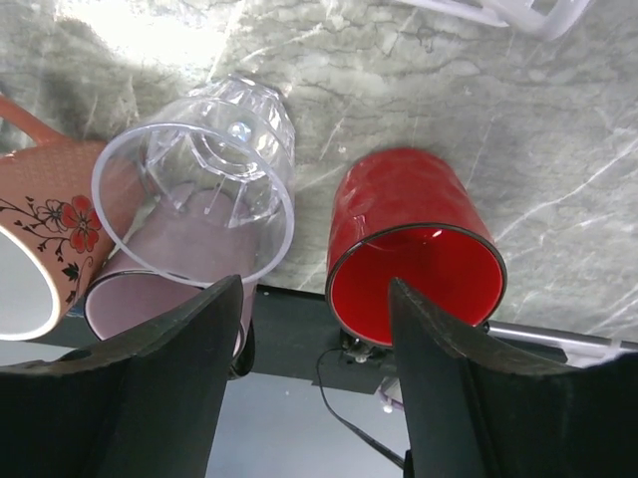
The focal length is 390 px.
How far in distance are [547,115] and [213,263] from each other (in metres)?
0.205

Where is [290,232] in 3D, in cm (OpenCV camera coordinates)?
(-1.6, -0.2, 17.0)

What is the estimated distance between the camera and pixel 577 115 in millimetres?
221

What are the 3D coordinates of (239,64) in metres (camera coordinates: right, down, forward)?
(-0.047, -0.093, 0.210)

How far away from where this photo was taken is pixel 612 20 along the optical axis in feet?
0.628

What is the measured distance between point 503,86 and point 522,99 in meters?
0.014

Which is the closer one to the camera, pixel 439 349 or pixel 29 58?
pixel 439 349

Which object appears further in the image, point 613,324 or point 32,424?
point 613,324

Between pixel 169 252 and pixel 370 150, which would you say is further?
pixel 370 150

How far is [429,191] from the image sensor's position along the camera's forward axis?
190mm

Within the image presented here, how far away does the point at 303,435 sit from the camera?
0.477 meters

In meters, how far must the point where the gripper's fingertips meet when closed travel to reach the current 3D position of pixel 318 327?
0.204

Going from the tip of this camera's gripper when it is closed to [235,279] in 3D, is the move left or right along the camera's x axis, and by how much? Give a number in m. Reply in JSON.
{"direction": "left", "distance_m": 0.027}

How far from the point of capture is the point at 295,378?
0.395 metres

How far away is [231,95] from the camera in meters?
0.220

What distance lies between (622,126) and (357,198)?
0.535 feet

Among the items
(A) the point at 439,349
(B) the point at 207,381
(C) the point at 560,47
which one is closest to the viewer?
(A) the point at 439,349

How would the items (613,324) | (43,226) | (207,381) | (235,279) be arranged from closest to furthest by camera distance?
(207,381) < (235,279) < (43,226) < (613,324)

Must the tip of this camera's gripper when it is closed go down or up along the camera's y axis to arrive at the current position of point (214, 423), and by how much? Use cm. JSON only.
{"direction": "down", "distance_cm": 3.7}

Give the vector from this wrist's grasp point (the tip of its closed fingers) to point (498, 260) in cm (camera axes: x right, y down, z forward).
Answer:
(8.3, -0.8, 2.8)

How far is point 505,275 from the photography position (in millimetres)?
182

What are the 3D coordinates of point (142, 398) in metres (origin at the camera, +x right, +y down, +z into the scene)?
(-0.034, 0.030, 0.071)

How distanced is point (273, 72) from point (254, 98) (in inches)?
0.70

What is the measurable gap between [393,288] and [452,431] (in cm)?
6.7

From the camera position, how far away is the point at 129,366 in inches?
2.64

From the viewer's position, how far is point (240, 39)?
20.3 centimetres

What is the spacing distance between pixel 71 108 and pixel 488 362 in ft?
0.851
